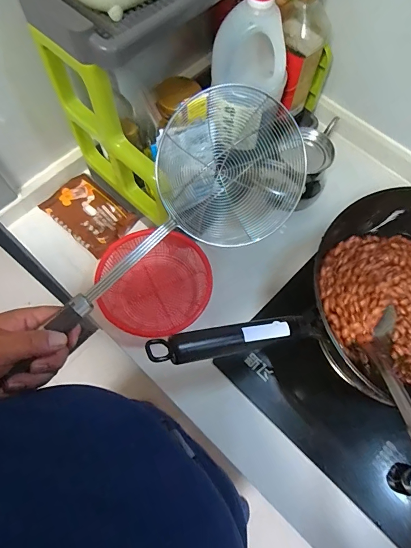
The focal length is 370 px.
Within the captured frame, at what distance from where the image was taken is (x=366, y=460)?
0.54 m

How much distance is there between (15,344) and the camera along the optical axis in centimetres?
33.1

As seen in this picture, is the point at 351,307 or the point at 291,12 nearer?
the point at 351,307

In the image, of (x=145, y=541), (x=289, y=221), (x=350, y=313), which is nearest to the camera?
(x=145, y=541)

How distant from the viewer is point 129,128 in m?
0.55

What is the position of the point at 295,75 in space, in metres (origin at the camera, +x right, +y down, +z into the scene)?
(0.148, -0.327, 0.616)

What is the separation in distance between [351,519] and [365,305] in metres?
0.30

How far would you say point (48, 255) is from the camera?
2.368 ft

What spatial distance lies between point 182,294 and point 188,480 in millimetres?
308

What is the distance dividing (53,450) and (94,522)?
7.4 centimetres

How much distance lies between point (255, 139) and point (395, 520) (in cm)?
54.8

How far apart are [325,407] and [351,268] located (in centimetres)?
20.9

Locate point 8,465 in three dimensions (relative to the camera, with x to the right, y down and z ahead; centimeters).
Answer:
(-17.7, 17.1, 33.6)

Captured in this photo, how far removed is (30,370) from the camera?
1.139 feet

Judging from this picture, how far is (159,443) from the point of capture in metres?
0.37

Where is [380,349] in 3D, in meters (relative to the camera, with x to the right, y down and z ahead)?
(0.240, 0.103, 0.511)

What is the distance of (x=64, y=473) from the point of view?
350 mm

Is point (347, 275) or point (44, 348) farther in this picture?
point (347, 275)

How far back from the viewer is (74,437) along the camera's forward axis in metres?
0.36

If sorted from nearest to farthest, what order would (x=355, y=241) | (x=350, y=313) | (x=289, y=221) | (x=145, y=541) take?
1. (x=145, y=541)
2. (x=350, y=313)
3. (x=355, y=241)
4. (x=289, y=221)

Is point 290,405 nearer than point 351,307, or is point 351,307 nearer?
point 351,307

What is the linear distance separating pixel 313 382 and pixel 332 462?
0.391ft

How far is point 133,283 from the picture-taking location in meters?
0.61
